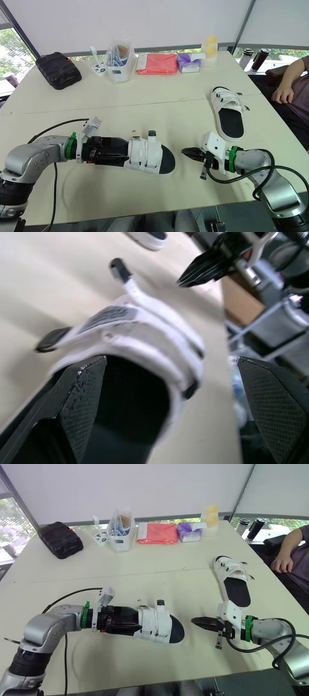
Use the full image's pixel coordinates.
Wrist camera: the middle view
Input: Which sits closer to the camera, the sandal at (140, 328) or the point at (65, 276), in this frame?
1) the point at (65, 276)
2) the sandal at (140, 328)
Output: 2
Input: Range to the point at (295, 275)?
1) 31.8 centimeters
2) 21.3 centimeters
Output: 1
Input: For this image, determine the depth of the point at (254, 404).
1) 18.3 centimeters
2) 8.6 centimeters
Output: 2
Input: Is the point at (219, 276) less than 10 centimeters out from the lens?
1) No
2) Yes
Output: 1
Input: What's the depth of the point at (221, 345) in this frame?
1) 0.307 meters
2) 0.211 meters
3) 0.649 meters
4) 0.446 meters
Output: 1
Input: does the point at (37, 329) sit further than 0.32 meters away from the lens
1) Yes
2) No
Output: 2
